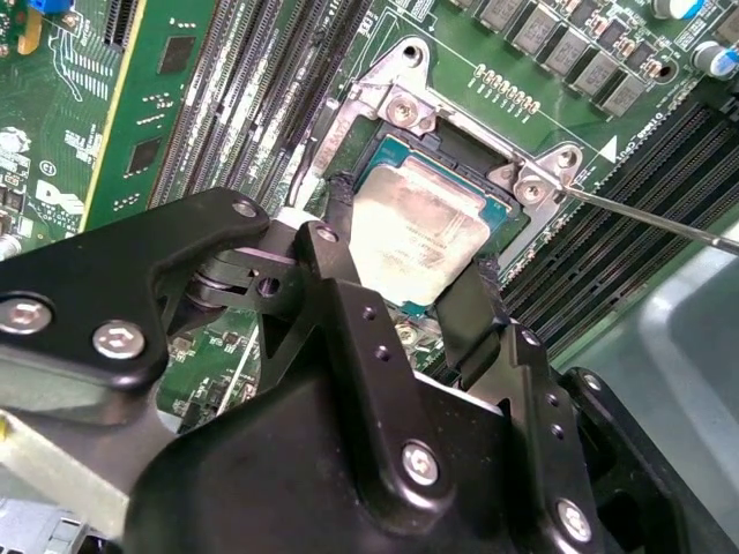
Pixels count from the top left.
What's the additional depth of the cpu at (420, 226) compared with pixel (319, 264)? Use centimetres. 4.6
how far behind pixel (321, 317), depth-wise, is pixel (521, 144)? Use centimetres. 4.9
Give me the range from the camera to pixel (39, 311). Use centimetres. 6.1
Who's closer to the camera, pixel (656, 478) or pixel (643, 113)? pixel (656, 478)
